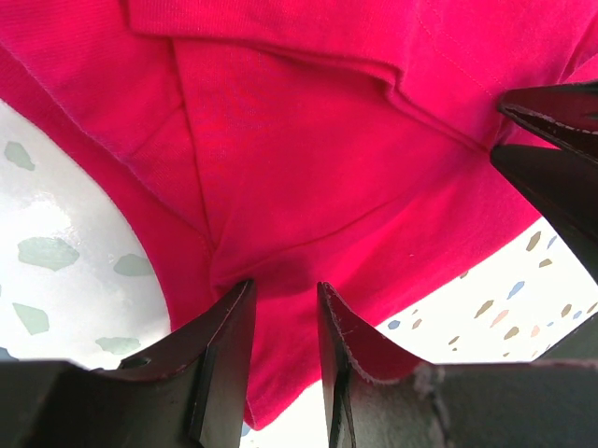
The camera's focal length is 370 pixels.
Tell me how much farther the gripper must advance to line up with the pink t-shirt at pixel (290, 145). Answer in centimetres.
2.1 cm ahead.
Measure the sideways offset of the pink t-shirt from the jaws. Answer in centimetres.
Around 0.3 cm right.
